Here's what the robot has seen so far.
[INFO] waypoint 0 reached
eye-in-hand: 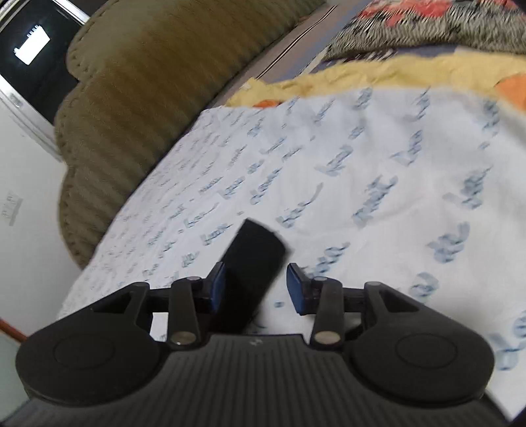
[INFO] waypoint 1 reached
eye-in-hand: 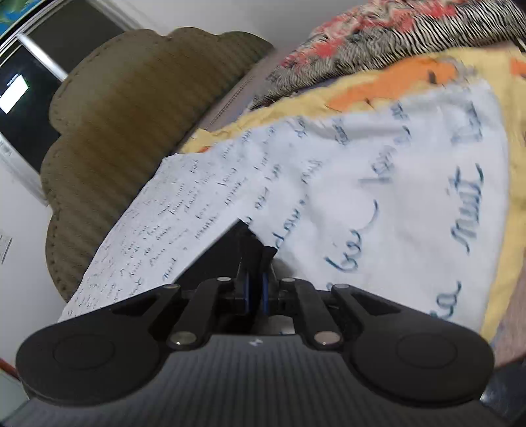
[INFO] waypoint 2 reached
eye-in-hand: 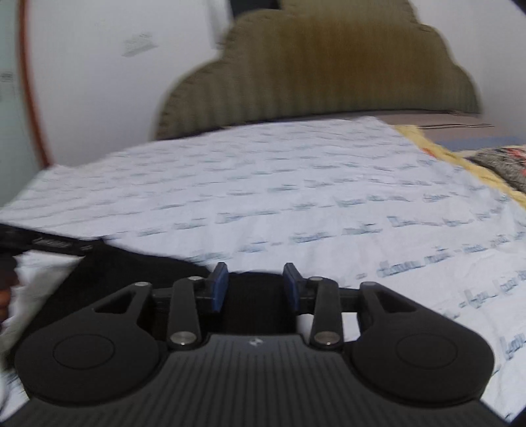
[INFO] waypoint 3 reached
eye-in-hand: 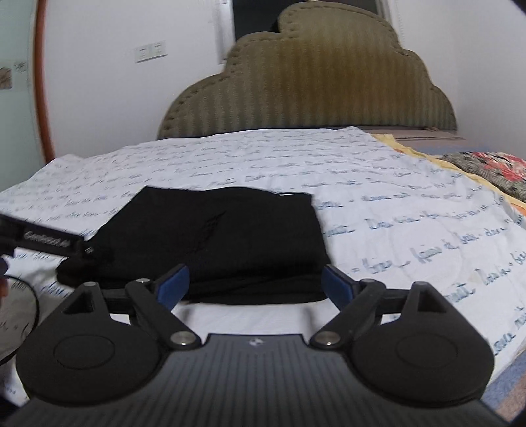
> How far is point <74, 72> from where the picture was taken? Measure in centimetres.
~98.6 cm
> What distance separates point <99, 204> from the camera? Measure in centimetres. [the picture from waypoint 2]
~50.9 cm
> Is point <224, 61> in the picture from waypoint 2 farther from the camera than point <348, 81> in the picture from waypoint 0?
Yes
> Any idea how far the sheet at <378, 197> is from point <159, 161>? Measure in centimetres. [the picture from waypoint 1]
~128.9 cm
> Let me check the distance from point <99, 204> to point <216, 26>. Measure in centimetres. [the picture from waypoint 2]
~98.9 cm
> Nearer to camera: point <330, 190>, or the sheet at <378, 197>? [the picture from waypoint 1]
The sheet at <378, 197>
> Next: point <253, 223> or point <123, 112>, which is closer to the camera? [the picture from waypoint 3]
Point <253, 223>
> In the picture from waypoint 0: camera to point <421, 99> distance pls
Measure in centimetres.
~15.8 cm
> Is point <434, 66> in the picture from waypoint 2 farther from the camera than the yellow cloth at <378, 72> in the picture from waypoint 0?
Yes
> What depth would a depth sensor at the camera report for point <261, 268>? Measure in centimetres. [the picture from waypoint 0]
~15.8 cm
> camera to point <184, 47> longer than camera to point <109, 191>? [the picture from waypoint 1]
Yes
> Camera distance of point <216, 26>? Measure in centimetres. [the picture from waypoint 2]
~92.9 cm
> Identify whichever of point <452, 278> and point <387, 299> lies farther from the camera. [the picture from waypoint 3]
Point <452, 278>
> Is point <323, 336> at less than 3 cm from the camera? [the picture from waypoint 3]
No
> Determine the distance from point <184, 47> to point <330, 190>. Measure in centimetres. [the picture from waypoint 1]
~159.3 cm
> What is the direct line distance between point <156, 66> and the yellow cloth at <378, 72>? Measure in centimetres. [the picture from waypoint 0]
~104.1 cm
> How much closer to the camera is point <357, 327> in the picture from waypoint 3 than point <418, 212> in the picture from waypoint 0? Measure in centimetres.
6.5 cm
